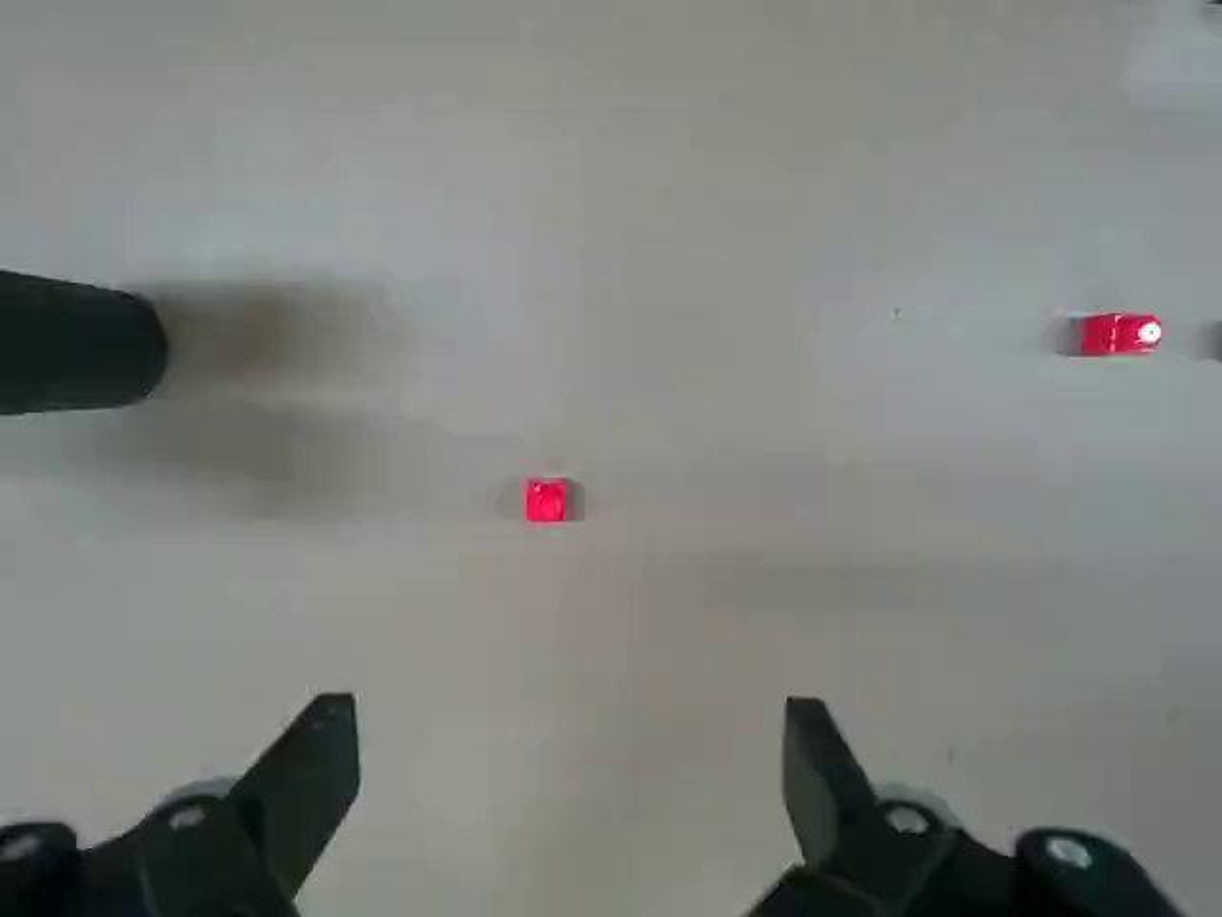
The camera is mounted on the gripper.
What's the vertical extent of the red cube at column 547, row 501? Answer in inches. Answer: about 1.3 inches
